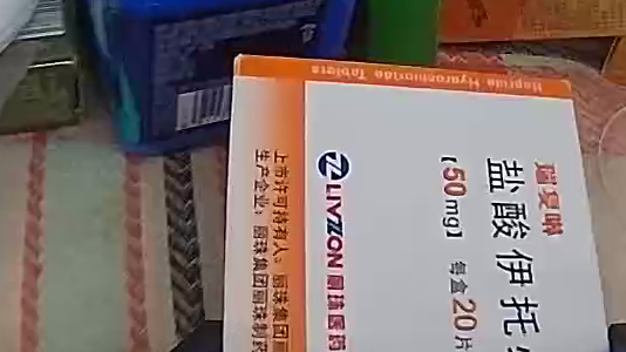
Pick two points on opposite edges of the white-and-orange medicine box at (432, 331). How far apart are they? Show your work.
Physical span ≈ 6.1 cm
Endpoints: (223, 328), (607, 334)
Apparent span = √((607 - 223)² + (334 - 328)²) = 384 px
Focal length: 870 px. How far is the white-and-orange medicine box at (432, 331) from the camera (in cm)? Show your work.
Depth = focal length · physical span / apparent span = 870 · 6.1 / 384 = 13.8 cm
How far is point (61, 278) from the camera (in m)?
0.17
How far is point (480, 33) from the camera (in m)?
0.24
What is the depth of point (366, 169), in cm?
14.3
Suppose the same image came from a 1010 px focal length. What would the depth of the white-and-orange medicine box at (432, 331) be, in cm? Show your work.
Depth = focal length · physical span / apparent span = 1010 · 6.1 / 384 = 16.0 cm
